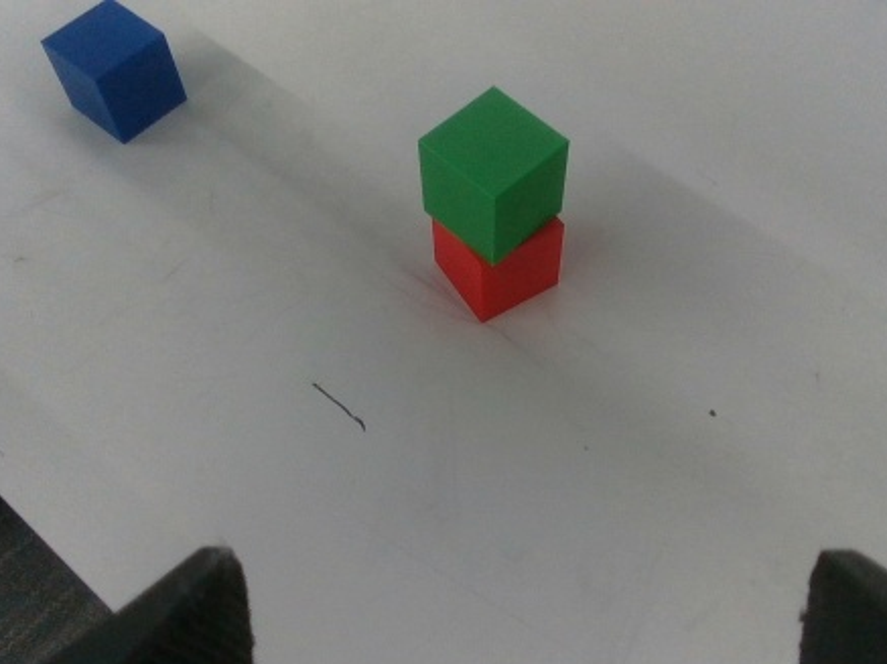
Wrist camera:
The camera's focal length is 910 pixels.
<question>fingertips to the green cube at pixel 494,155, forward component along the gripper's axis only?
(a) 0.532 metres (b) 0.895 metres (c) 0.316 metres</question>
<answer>(c) 0.316 metres</answer>
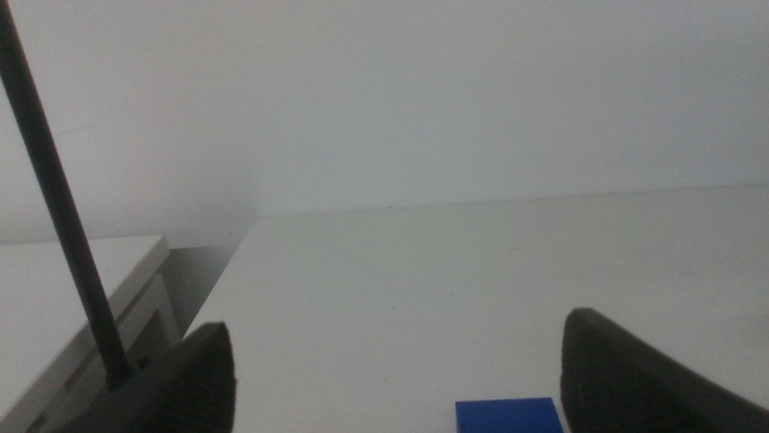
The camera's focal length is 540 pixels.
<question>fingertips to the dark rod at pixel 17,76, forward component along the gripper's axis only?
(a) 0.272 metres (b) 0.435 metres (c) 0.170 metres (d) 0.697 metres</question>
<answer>(a) 0.272 metres</answer>
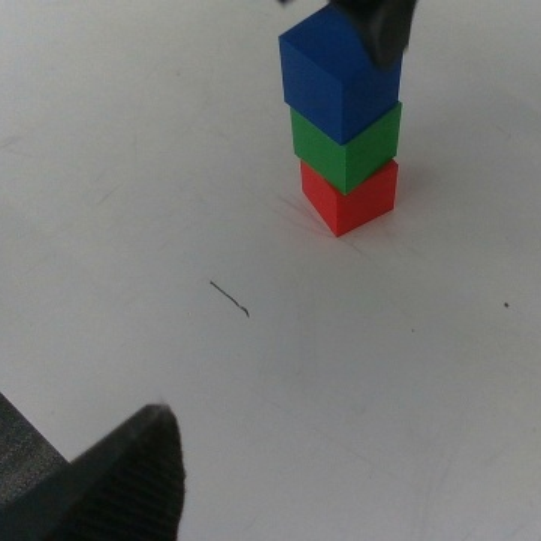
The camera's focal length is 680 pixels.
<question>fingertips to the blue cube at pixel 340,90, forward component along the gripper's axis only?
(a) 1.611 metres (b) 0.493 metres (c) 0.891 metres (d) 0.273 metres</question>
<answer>(d) 0.273 metres</answer>
